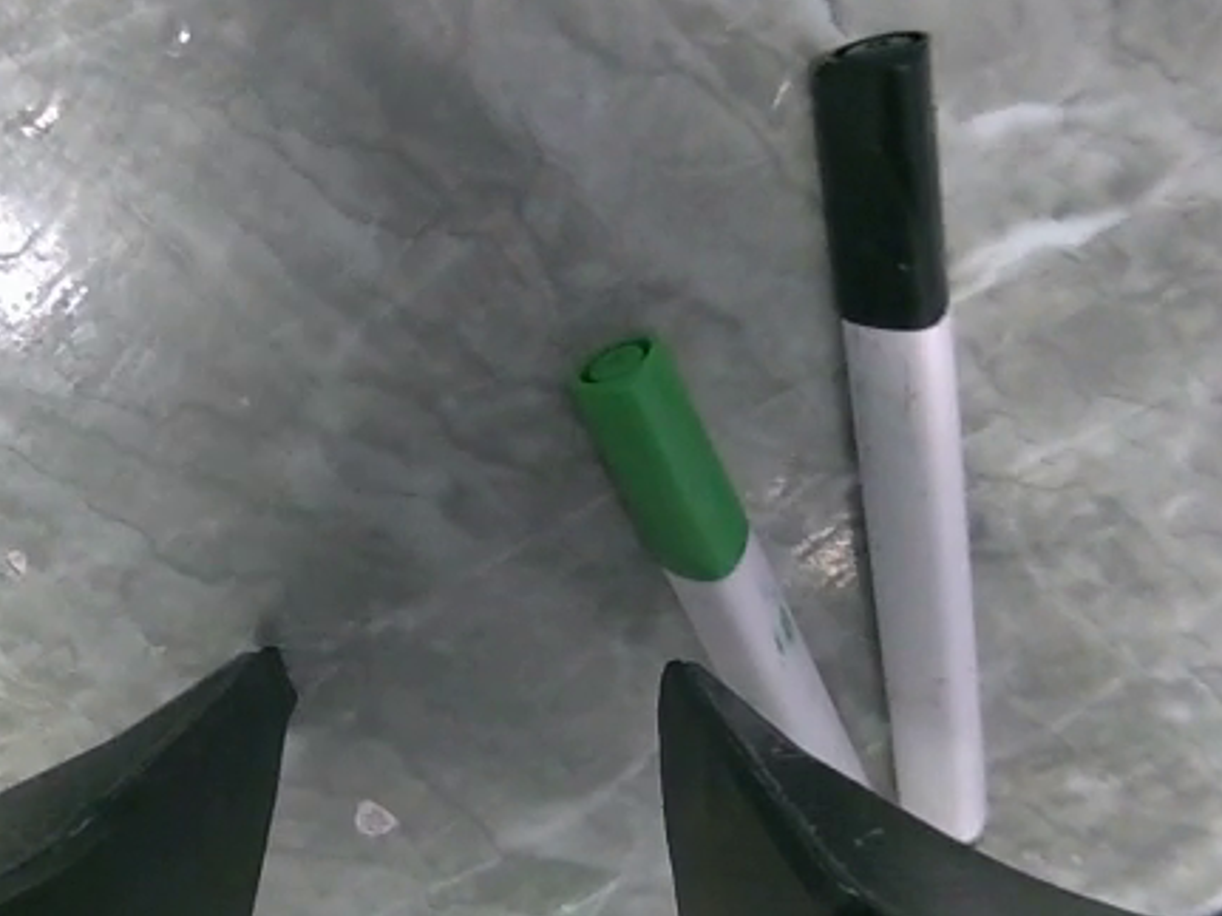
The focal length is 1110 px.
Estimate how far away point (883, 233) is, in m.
0.122
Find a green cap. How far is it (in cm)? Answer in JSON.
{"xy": [656, 452], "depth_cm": 13.1}
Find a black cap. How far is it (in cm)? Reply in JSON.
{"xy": [880, 180], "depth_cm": 11.9}
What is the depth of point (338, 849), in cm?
17.0
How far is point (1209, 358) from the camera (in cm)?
14.5
